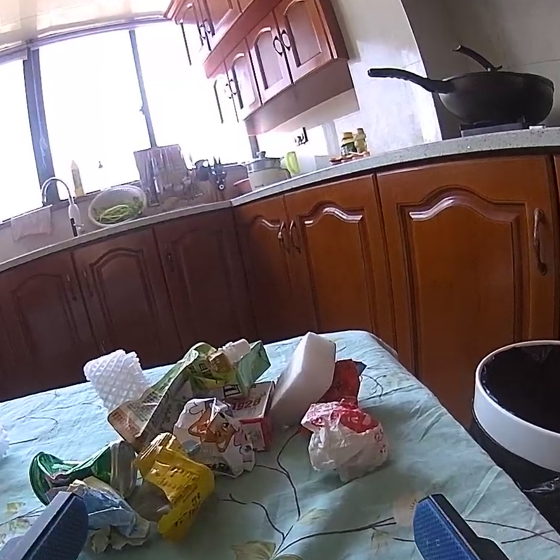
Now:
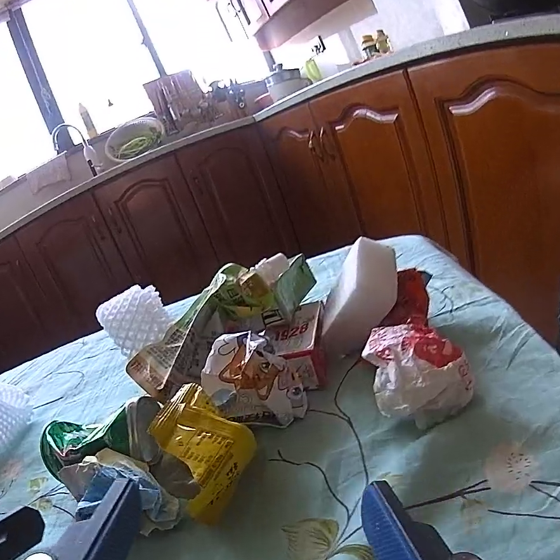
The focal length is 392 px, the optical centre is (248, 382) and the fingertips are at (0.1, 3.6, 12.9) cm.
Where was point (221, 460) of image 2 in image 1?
[189, 489]
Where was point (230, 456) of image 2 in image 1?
[195, 488]
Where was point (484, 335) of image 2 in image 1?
[404, 414]
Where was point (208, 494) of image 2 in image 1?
[177, 515]
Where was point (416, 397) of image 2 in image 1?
[339, 454]
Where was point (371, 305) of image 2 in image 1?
[311, 387]
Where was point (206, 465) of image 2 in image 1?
[177, 491]
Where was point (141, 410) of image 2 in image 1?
[121, 450]
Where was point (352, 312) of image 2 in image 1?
[295, 392]
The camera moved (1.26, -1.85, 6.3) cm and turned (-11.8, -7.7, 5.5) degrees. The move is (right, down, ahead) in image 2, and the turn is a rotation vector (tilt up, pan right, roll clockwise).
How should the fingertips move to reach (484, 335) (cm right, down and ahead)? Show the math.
Same point in image 1: (404, 414)
Lens distortion: too large to triangulate
Depth by eye ≈ 23.9 cm
Right of the camera ≈ 16.7 cm
Down from the camera ≈ -3.3 cm
From the fingertips = (right, down, depth) - fingertips = (16.7, -3.3, 23.9) - (0.1, 3.6, 12.9) = (16.6, -6.9, 11.0) cm
If I closed now, would that point be between the fingertips? no
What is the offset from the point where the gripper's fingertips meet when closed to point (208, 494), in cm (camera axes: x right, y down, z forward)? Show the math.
Same point in image 1: (177, 515)
Lens distortion: too large to triangulate
Depth by eye ≈ 17.9 cm
Right of the camera ≈ -1.9 cm
Down from the camera ≈ 5.3 cm
From the fingertips = (right, down, depth) - fingertips = (-1.9, 5.3, 17.9) - (0.1, 3.6, 12.9) = (-2.0, 1.7, 5.0) cm
If I closed now, would that point be between the fingertips? no
